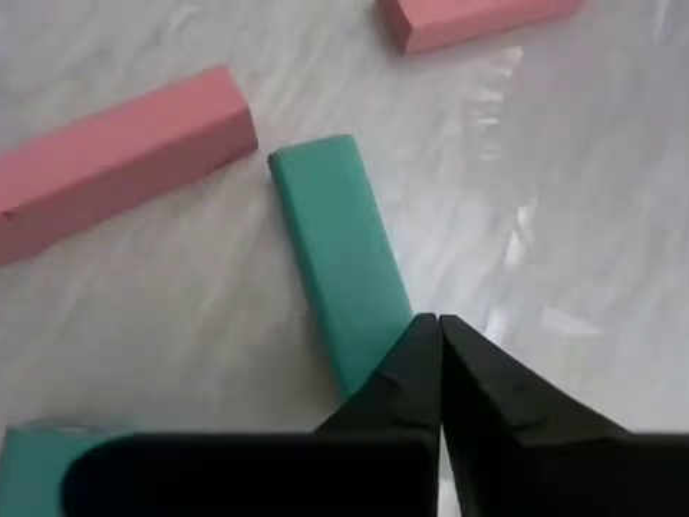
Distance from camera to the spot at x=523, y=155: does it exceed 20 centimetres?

No

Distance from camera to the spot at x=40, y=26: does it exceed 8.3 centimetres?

Yes

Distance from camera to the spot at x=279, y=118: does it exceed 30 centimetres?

No

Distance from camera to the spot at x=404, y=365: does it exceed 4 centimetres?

Yes

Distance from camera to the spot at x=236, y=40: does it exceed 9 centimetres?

Yes

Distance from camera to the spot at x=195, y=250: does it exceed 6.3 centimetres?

Yes

